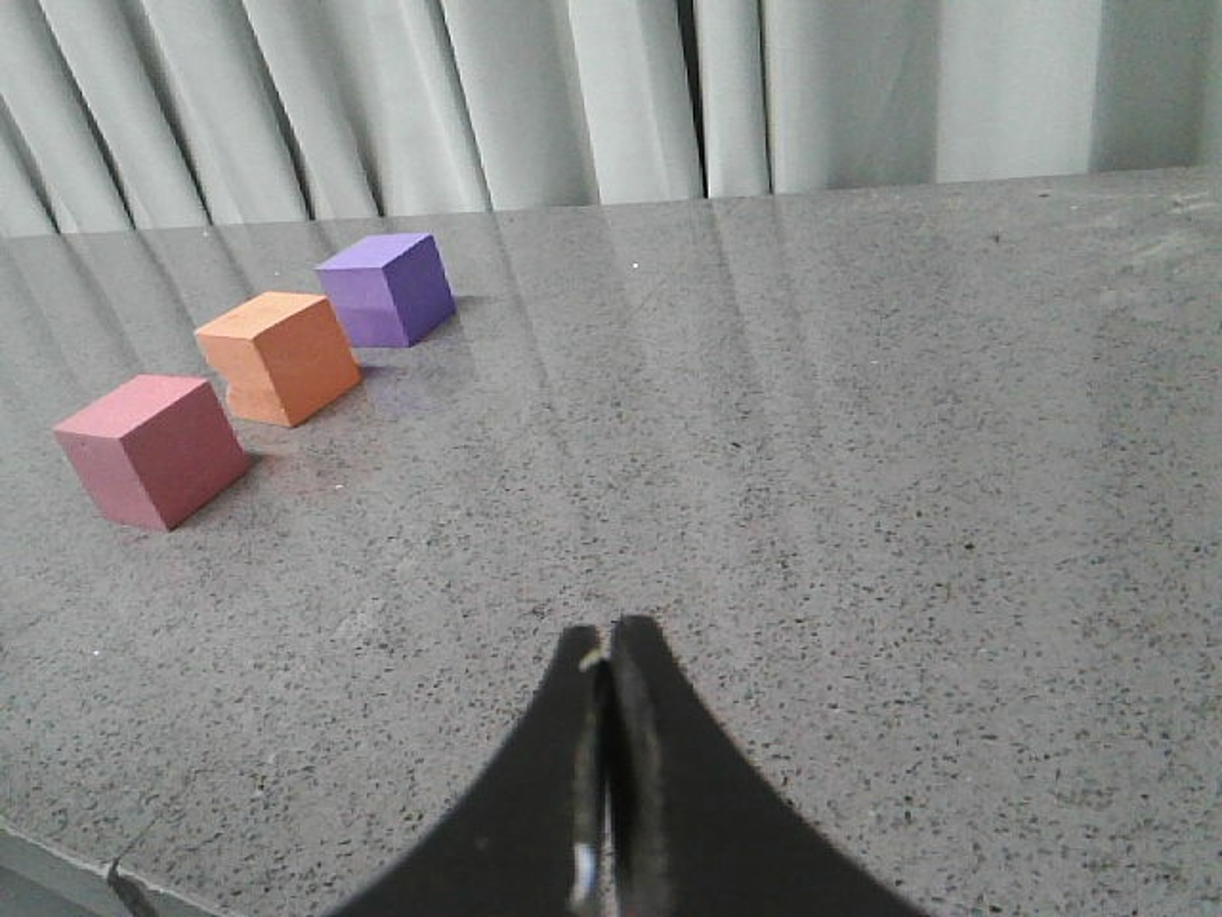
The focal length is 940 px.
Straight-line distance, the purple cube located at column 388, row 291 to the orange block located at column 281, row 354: 9 cm.
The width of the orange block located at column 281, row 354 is 8 cm.
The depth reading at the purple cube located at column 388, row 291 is 62 cm.
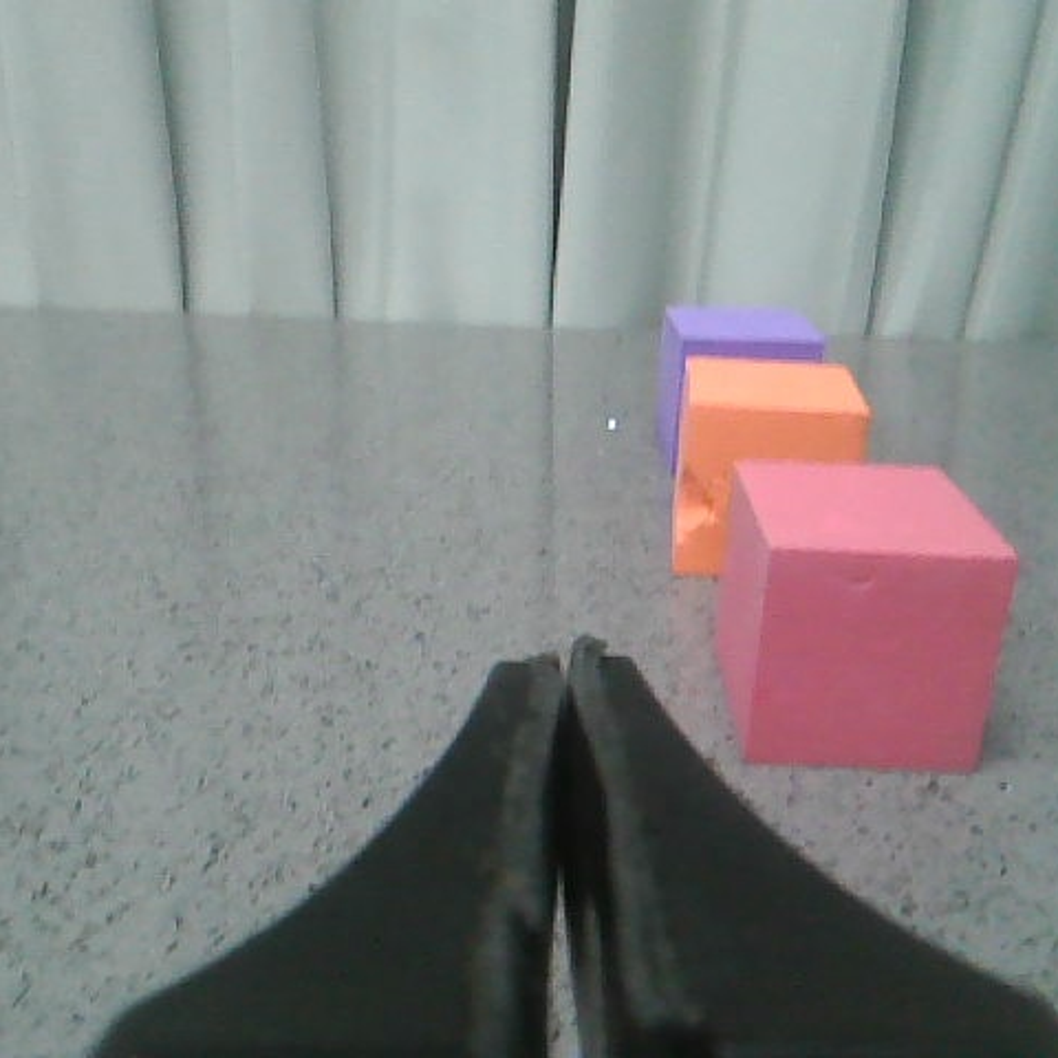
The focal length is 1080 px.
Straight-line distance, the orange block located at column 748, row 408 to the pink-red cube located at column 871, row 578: 10 cm.
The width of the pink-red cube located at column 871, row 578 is 8 cm.
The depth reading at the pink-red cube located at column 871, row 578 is 25 cm.
